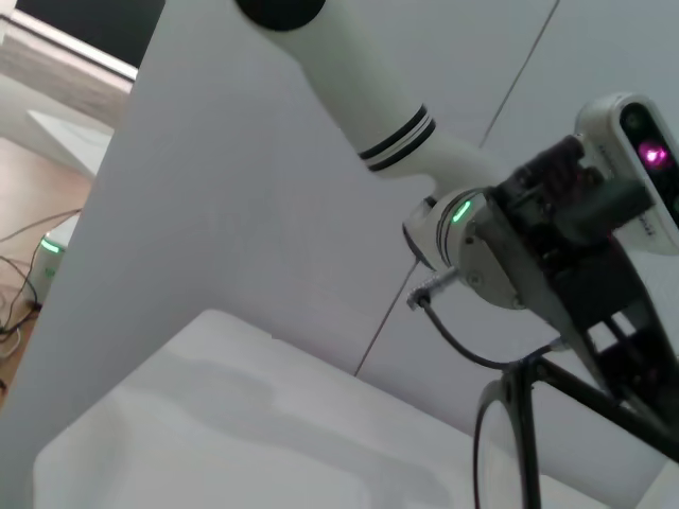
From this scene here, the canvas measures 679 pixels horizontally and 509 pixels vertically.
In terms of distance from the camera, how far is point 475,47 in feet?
2.331

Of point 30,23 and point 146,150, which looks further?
point 30,23

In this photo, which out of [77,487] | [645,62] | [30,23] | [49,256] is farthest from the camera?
[30,23]

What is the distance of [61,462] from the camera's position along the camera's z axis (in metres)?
0.424

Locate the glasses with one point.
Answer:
(508, 446)

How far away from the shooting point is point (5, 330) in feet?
7.183

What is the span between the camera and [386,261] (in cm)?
76.4

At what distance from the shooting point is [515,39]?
70.6 cm

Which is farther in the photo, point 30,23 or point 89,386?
point 30,23

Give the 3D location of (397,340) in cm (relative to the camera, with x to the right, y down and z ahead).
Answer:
(6.2, 10.3, 78.2)

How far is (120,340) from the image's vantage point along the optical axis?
81.0cm

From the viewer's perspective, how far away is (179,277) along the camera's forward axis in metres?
0.789

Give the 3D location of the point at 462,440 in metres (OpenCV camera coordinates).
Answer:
(0.135, 0.216, 0.754)

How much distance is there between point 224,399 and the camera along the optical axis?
0.580m

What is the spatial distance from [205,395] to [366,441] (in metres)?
0.170

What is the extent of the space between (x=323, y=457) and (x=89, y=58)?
3.596 metres

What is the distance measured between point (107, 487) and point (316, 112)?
46.3 cm

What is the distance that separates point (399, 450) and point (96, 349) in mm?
409
